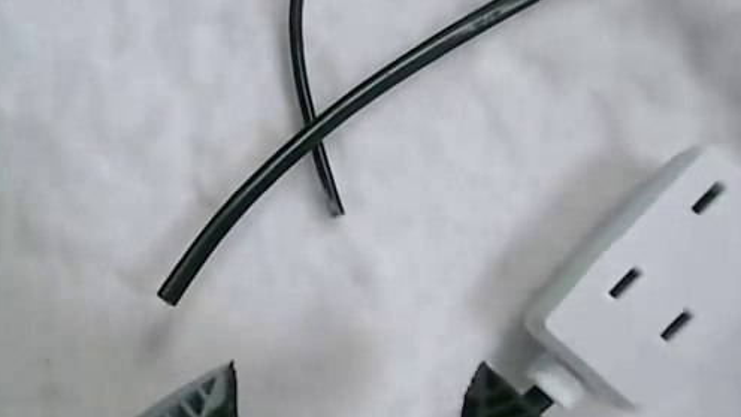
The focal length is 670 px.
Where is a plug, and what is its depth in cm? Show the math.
Position in the image: (650, 304)
Opposite edges: (640, 189), (640, 402)
Size in the image = 402 − 189 = 213 px
Actual size ≈ 4.5 cm
Depth = focal length × actual size / size in the image = 670 × 4.5 / 213 = 14.2 cm
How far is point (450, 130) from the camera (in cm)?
15.7
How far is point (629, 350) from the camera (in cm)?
13.8
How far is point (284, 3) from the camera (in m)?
0.169
